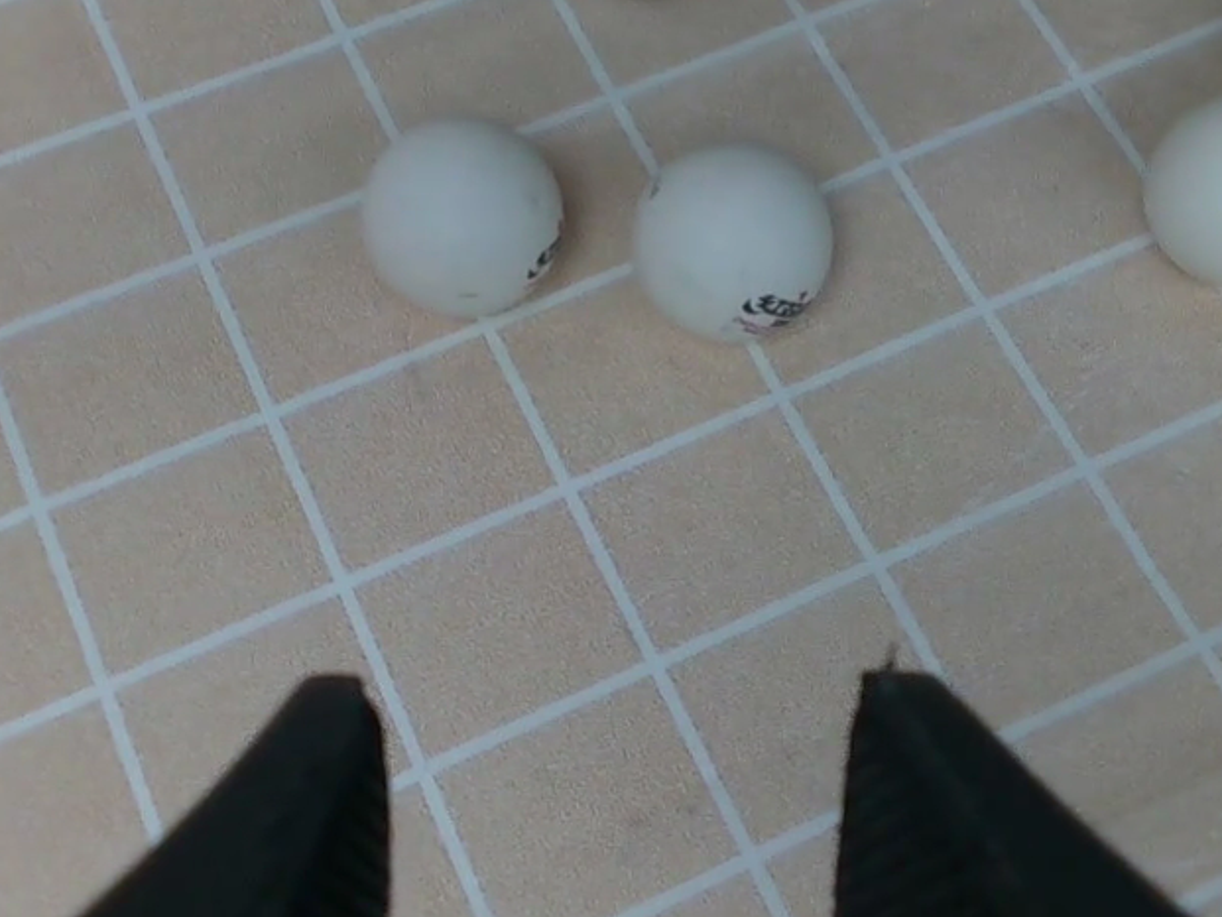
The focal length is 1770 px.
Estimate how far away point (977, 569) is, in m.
0.346
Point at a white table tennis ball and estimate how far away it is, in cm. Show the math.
Position in the image: (734, 231)
Edge pixels: (634, 243), (831, 243)
Span in the image = 831 - 634 = 197 px
True span: about 3.8 cm
Distance = focal length * true span / span in the image = 1770 * 3.8 / 197 = 34.1 cm
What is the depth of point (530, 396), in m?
0.360
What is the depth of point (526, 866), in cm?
32.0
